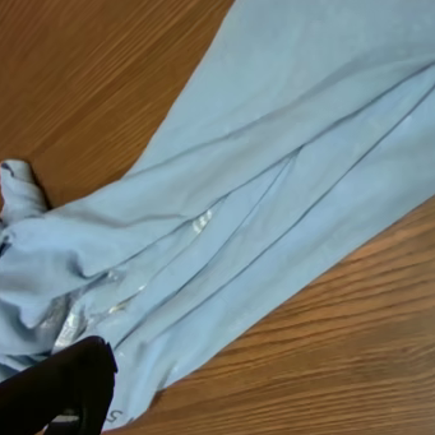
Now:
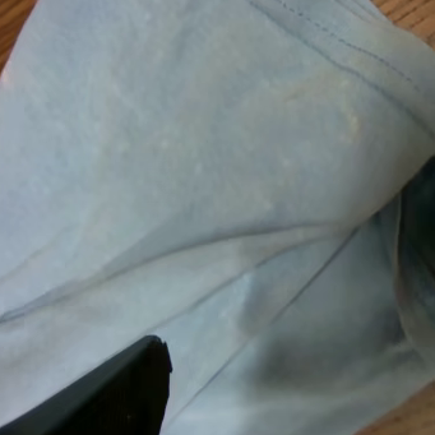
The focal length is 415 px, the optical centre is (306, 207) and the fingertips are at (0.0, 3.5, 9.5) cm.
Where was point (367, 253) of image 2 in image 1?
out of view
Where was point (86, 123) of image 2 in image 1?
[295, 13]
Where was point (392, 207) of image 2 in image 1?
out of view
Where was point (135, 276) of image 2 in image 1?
[325, 92]
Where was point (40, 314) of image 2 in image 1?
[255, 127]
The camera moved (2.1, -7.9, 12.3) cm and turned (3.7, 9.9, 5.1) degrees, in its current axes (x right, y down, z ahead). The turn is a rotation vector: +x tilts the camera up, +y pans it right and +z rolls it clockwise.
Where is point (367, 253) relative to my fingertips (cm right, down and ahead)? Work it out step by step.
In image 1: out of view, so can't triangulate
Depth ~ 13.9 cm
Right of the camera = (x - centre x) * depth / focal length = (367 - 306) * 13.9 / 415 = 2.0 cm
Down from the camera = (y - centre y) * depth / focal length = (253 - 207) * 13.9 / 415 = 1.5 cm
Offset = (right, down, depth) - fingertips = (2.0, 1.5, 13.9) - (0.0, 3.5, 9.5) = (2.0, -2.0, 4.4) cm
Is that point where the fingertips would close? no
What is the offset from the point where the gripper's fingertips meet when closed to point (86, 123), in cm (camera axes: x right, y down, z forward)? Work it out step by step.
In image 1: (295, 13)
Lens distortion: small
Without the rotation = (295, 13) rotated by (-3.7, -9.9, -5.1) degrees = (207, 46)
Disparity in x = 207 - 86 = 121 px
Pixels from centre = 207 - 306 = -99 px
Depth = (focal length * move right - pixels from centre * move ahead) / disparity = (415 * 2.1 - (-99) * 12.3) / 121 = (871.5 - (-1217.7)) / 121 = 2089.2 / 121 = 17.3 cm
Right of the camera ~ -9.3 cm
Down from the camera ~ -3.6 cm
Offset = (right, down, depth) - fingertips = (-9.3, -3.6, 17.3) - (0.0, 3.5, 9.5) = (-9.3, -7.1, 7.8) cm
Is that point where the fingertips would close? no
